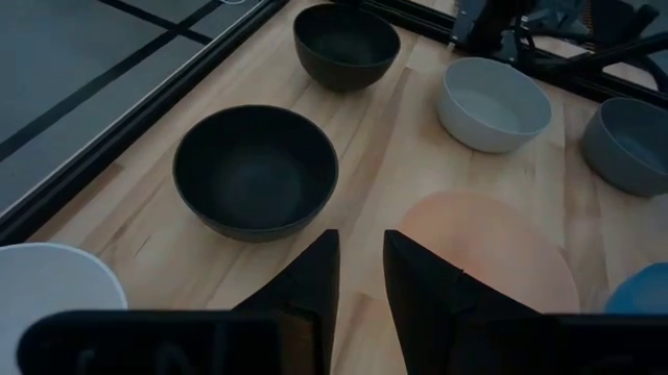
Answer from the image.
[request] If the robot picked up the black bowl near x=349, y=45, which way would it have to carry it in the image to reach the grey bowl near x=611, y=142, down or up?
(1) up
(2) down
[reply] 2
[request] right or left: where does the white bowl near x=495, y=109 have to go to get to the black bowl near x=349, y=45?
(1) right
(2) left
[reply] 2
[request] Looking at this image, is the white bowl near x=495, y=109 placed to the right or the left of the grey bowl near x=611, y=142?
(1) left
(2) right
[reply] 1
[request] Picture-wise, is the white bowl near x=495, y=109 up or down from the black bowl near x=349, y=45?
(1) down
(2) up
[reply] 1
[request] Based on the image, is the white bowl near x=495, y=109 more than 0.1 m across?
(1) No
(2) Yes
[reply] 2
